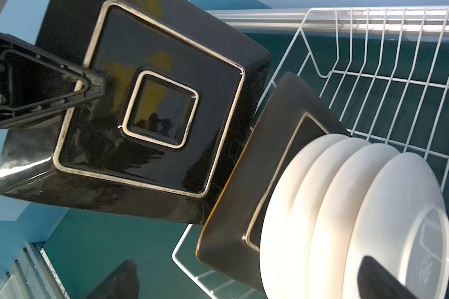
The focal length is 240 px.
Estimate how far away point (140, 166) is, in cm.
23.4
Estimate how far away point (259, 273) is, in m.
0.23
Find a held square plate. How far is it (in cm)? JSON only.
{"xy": [138, 114], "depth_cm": 22.7}
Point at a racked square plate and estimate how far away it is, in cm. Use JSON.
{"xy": [261, 178], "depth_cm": 23.1}
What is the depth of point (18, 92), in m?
0.18
